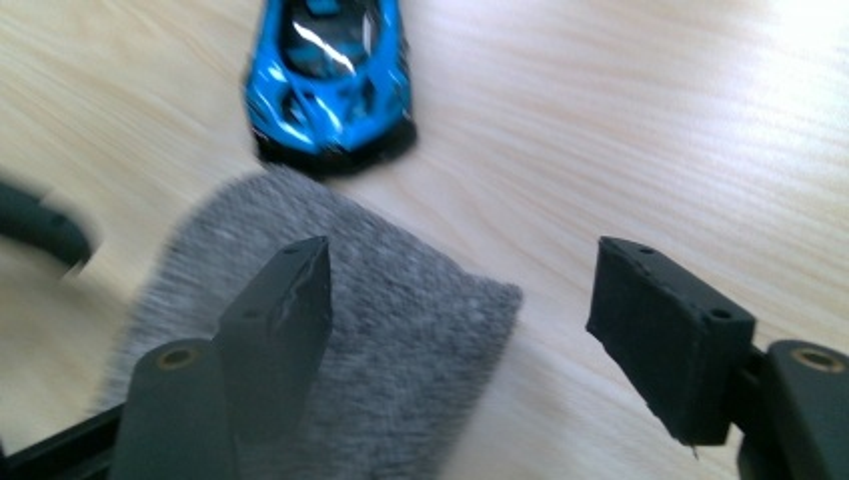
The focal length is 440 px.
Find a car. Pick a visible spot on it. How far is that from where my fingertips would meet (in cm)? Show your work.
Where the fingertips would meet: pixel (458, 265), depth ~ 11.2 cm
Car: pixel (331, 83), depth ~ 16.8 cm
Forward = object depth - fingertip depth = 16.8 - 11.2 = 5.6 cm
Right of the fingertips ~ -4.4 cm
Down from the fingertips ~ -6.7 cm
Distance = sqrt(forward**2 + right**2 + down**2) = sqrt(5.6**2 + (-4.4)**2 + (-6.7)**2) = 9.8 cm
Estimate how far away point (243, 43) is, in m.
0.217
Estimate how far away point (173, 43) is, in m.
0.219
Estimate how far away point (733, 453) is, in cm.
11.0
